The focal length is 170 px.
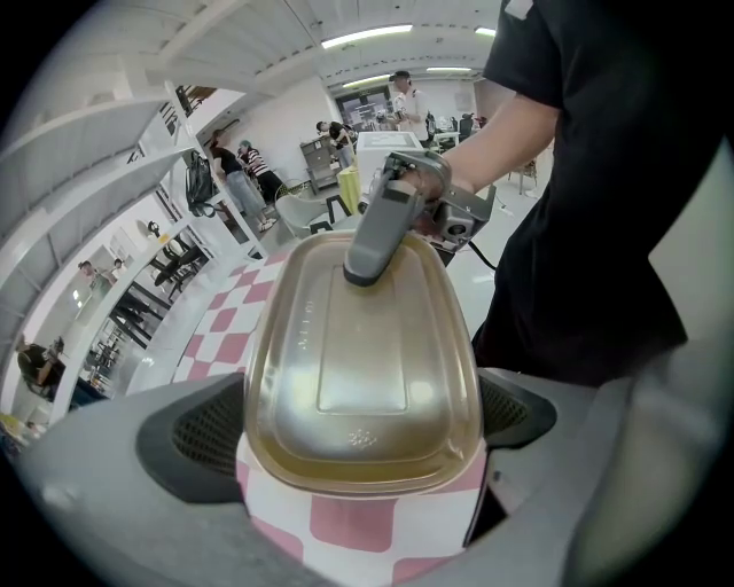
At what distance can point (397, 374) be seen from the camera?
8.5cm

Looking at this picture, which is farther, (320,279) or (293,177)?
(293,177)

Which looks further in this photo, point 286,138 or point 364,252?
point 286,138

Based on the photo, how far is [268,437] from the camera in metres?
0.06

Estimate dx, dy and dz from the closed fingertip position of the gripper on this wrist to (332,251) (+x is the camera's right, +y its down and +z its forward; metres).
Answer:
(-0.033, -0.081, 0.011)

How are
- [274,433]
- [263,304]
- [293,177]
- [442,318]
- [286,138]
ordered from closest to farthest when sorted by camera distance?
[274,433] < [442,318] < [263,304] < [286,138] < [293,177]

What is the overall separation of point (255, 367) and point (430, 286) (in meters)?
0.12

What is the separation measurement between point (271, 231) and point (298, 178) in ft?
8.67

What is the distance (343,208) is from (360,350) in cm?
143.4

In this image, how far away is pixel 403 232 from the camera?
117mm

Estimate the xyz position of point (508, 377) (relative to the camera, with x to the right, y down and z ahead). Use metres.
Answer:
(0.071, 0.044, 0.067)

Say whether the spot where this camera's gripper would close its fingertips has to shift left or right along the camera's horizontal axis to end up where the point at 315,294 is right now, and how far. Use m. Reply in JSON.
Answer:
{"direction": "left", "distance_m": 0.040}

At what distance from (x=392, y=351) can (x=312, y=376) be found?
1.78 inches

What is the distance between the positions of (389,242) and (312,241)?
0.188 feet

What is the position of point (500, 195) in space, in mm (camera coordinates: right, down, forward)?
(1828, -1301, 1832)

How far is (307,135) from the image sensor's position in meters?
3.55

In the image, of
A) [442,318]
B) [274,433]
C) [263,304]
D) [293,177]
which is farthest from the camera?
[293,177]

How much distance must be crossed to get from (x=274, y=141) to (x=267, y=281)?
5.50 metres

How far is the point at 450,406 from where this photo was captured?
2.85 inches

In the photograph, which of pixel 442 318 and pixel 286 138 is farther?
pixel 286 138

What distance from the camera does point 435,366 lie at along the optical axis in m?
0.09

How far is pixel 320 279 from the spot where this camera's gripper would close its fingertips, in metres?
0.07

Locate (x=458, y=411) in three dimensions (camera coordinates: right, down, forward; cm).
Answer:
(4.6, 6.1, 7.0)

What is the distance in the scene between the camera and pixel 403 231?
0.382ft

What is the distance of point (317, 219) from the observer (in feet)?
4.36

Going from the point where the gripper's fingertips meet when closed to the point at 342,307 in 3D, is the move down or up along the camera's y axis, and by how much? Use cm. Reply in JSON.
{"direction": "up", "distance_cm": 4.3}

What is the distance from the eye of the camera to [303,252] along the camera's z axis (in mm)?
119
